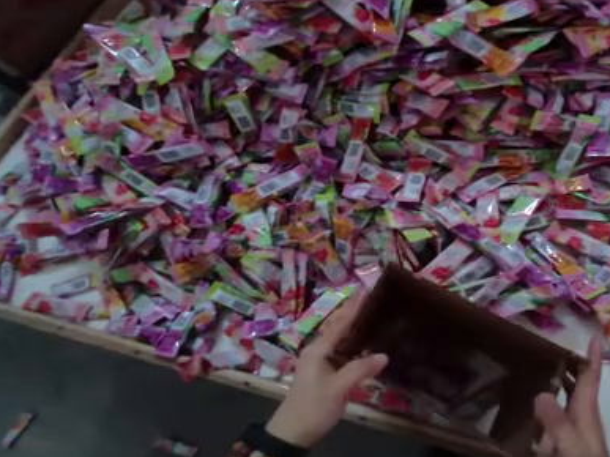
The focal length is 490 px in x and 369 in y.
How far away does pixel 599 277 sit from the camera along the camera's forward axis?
0.541 m

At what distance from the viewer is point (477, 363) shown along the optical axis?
1.885 ft

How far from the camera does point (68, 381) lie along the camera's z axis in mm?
1536

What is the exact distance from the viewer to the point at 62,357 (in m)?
1.550

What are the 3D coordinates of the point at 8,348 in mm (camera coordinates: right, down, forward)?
(-792, 448, 1604)

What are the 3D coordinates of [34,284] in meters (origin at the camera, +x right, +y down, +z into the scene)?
(-0.386, 0.112, 0.849)

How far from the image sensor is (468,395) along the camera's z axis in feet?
1.848

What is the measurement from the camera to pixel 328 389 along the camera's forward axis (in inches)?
14.70

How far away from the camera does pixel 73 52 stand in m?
0.975

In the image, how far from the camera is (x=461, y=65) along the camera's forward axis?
0.582 m

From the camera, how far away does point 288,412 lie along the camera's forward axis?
1.253 ft

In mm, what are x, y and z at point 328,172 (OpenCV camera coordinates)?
(40, -97, 646)
